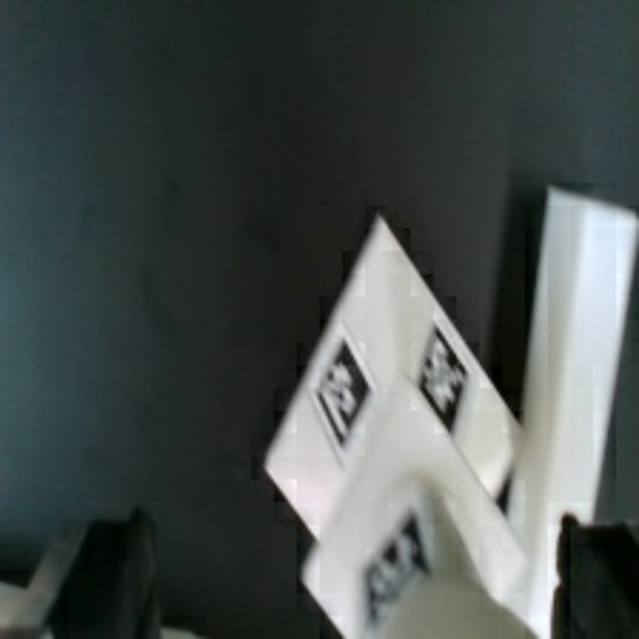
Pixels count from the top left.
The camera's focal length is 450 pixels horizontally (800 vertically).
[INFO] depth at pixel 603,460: 22 centimetres
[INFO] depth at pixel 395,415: 15 centimetres
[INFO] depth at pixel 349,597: 16 centimetres
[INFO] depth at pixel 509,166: 20 centimetres
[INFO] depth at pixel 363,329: 20 centimetres
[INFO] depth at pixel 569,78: 19 centimetres
